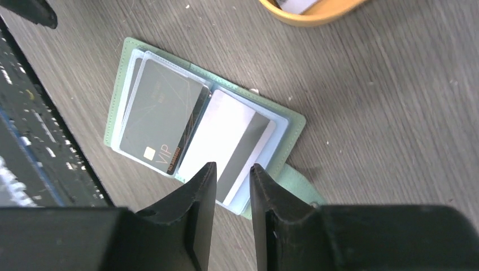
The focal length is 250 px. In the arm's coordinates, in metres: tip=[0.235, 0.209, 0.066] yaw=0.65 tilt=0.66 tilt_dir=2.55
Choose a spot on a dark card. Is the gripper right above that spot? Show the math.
Dark card: pixel (170, 97)
Going straight down, the gripper lands at: (246, 148)
Gap right in the picture ≈ -0.060 m
Gap up in the picture ≈ 0.038 m
Picture right, in the arm's axes = (cos(yaw), sin(yaw)) = (cos(0.65), sin(0.65)) = (0.796, 0.605)
Picture up, in the arm's axes = (-sin(yaw), cos(yaw)) = (-0.605, 0.796)
Move = gap right × picture right + gap up × picture up = -0.060 × (0.796, 0.605) + 0.038 × (-0.605, 0.796) = (-0.071, -0.006) m
Goal = tip + move = (0.235, 0.209) + (-0.071, -0.006) = (0.164, 0.203) m
Distance to move = √((-0.071)² + (-0.006)²) = 0.071 m
Lined up (within 0.02 m)? 0.071 ≥ 0.02, so no
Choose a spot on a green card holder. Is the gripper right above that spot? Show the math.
Green card holder: pixel (290, 179)
Going straight down, the gripper lands at: (246, 148)
Gap right in the picture ≈ 0.034 m
Gap up in the picture ≈ -0.027 m
Picture right, in the arm's axes = (cos(yaw), sin(yaw)) = (cos(0.65), sin(0.65)) = (0.796, 0.605)
Picture up, in the arm's axes = (-sin(yaw), cos(yaw)) = (-0.605, 0.796)
Move = gap right × picture right + gap up × picture up = 0.034 × (0.796, 0.605) + (-0.027) × (-0.605, 0.796) = (0.043, -0.001) m
Goal = tip + move = (0.235, 0.209) + (0.043, -0.001) = (0.278, 0.208) m
Distance to move = √(0.043² + (-0.001)²) = 0.043 m
Lined up (within 0.02 m)? 0.043 ≥ 0.02, so no
